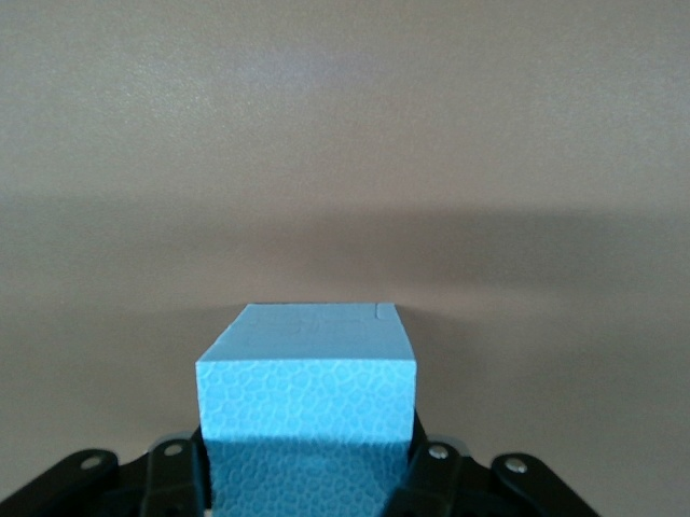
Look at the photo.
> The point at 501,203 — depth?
158 millimeters
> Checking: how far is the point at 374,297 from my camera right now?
169 millimeters
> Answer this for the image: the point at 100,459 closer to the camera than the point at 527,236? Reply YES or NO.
YES
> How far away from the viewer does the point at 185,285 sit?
171 millimeters
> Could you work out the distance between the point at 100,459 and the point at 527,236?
157 millimeters
